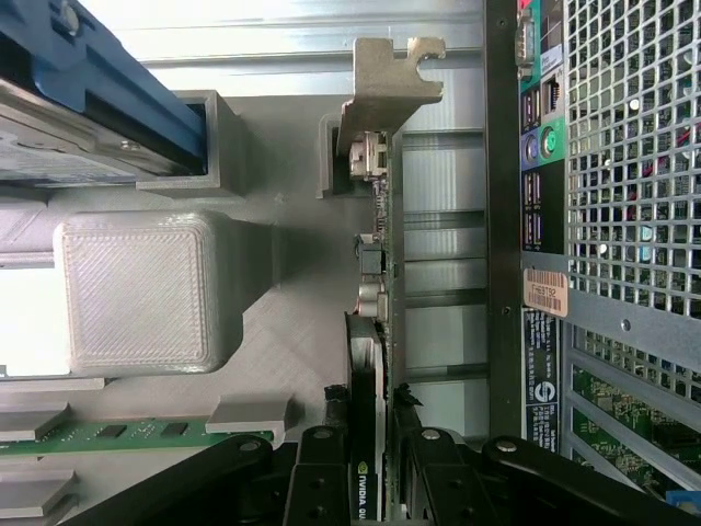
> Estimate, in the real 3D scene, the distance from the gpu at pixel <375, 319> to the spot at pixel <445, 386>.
distance from the gpu at pixel <375, 319> to the spot at pixel <445, 386> is roughly 0.098 m
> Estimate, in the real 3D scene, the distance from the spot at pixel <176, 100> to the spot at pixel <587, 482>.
distance from the spot at pixel <176, 100> to the spot at pixel <587, 482> is roughly 0.158 m
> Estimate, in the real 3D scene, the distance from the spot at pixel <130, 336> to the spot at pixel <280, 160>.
distance from the spot at pixel <130, 336> to the spot at pixel <280, 160> is roughly 0.151 m
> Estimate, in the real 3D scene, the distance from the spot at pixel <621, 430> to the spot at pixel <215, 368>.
distance from the spot at pixel <621, 430> to the spot at pixel <215, 368> is roughly 0.164 m
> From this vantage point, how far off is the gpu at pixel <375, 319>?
The gpu at pixel <375, 319> sits 0.151 m from the camera.
